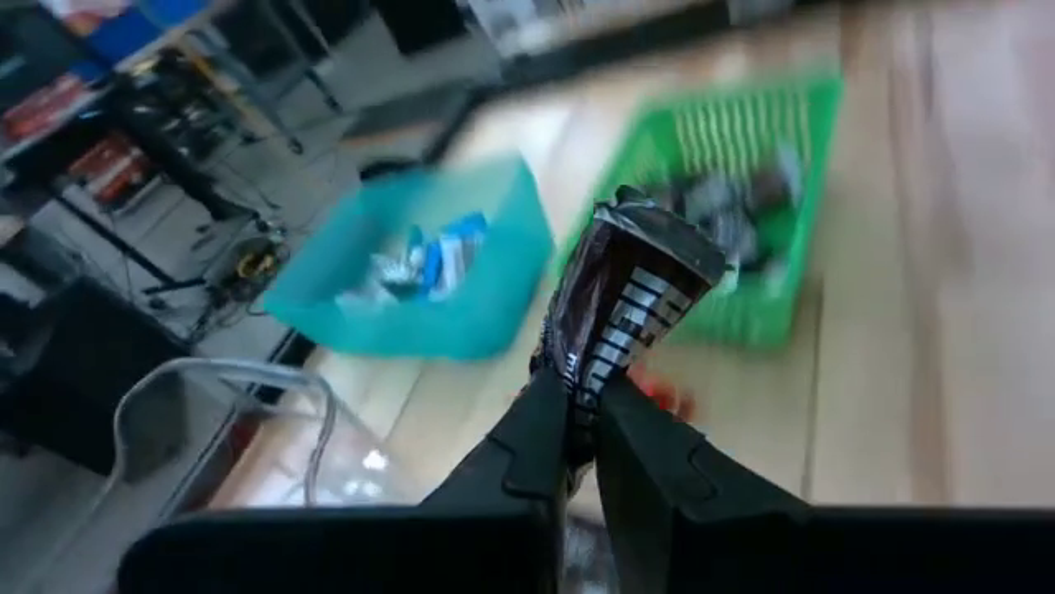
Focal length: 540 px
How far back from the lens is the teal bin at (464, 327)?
About 30.3 cm
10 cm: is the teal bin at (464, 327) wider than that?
Yep
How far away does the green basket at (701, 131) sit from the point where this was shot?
About 32.3 cm
